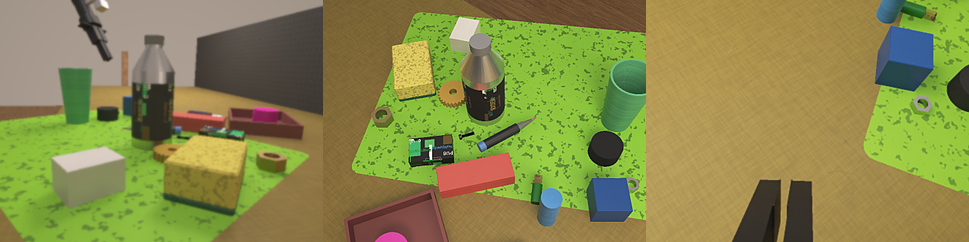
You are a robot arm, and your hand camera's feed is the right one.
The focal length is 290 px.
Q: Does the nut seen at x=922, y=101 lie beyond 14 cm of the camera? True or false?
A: True
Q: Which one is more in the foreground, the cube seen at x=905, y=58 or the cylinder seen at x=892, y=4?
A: cube
